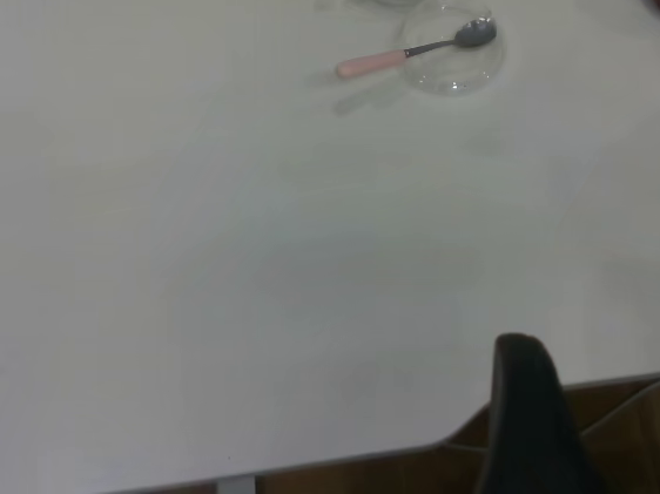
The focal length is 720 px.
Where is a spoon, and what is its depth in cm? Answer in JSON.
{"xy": [478, 31], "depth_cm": 57.1}
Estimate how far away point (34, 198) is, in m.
0.523
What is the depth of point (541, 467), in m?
0.085
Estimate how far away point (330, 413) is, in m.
0.453
